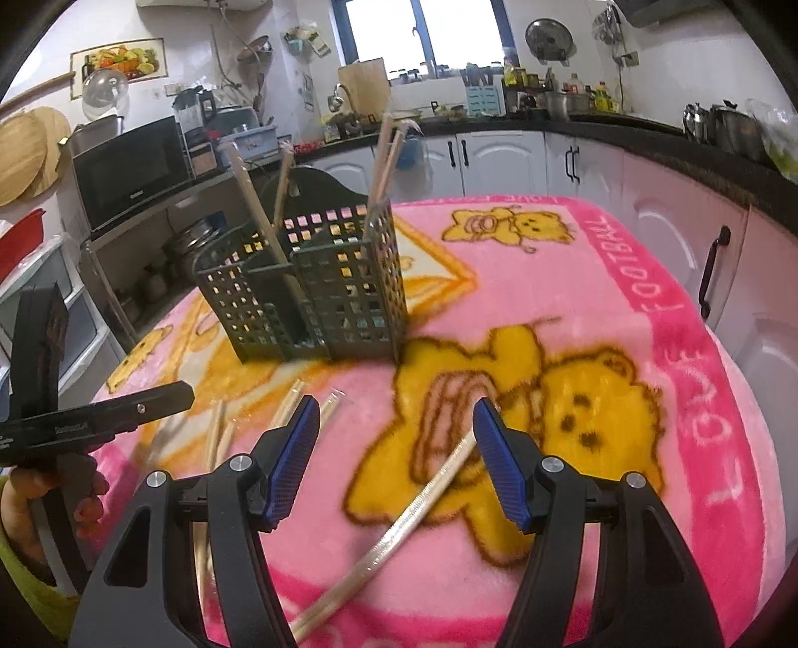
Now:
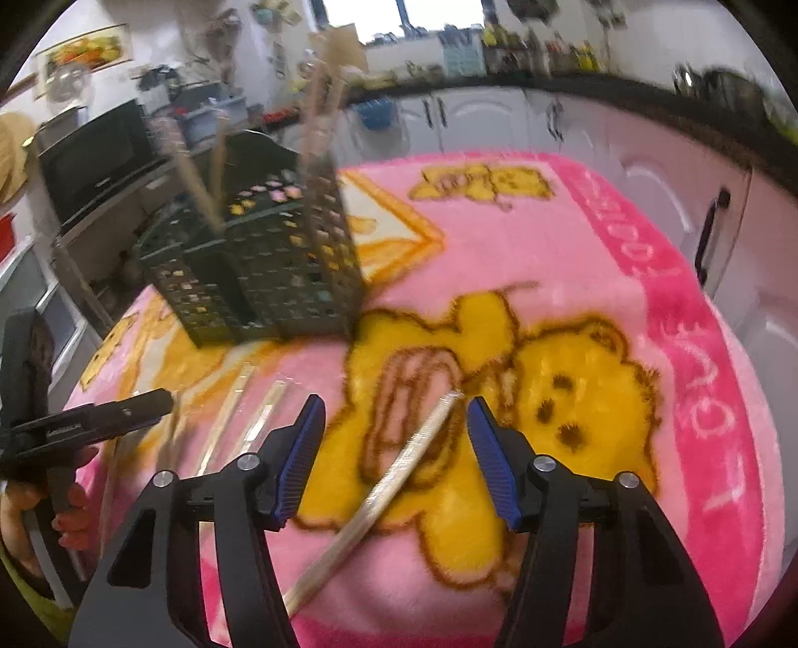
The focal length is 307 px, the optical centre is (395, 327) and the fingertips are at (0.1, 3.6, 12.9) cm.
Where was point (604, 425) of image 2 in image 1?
[616, 434]
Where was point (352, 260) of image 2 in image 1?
[401, 293]
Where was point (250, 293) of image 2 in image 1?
[307, 315]
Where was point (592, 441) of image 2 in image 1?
[606, 446]
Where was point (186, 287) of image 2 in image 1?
[240, 305]
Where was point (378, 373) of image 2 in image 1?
[424, 391]
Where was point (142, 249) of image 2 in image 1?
[196, 265]
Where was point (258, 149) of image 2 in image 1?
[320, 185]
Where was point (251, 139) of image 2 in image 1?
[313, 174]
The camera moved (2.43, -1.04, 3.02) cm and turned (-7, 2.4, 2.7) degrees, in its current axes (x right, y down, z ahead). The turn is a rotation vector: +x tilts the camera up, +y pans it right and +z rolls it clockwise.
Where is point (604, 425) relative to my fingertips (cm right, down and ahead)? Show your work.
In image 1: (616, 434)
Lens distortion: too large to triangulate
Estimated depth ≈ 12.4 cm
Right of the camera ≈ 10.7 cm
Down from the camera ≈ 5.0 cm
From the fingertips = (right, down, depth) − fingertips = (10.7, 5.0, 12.4) − (0.1, 3.6, 12.9) = (10.6, 1.4, -0.5) cm
Between the fingers? no
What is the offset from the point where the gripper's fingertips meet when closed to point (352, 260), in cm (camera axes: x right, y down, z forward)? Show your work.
In image 1: (401, 293)
Lens distortion: small
Without the rotation = (401, 293) rotated by (7, -2.4, -2.7) degrees = (386, 254)
Disparity in x = 386 − 352 = 34 px
Pixels from centre = 386 − 395 = -9 px
Depth = (focal length × move right − pixels from centre × move ahead) / disparity = (307 × 2.43 − (-9) × 3.02) / 34 = (746.01 − (-27.18)) / 34 = 773.19 / 34 = 22.7 cm
Right of the camera ≈ -3.3 cm
Down from the camera ≈ -5.1 cm
From the fingertips = (right, down, depth) − fingertips = (-3.3, -5.1, 22.7) − (0.1, 3.6, 12.9) = (-3.4, -8.7, 9.8) cm
Between the fingers? no
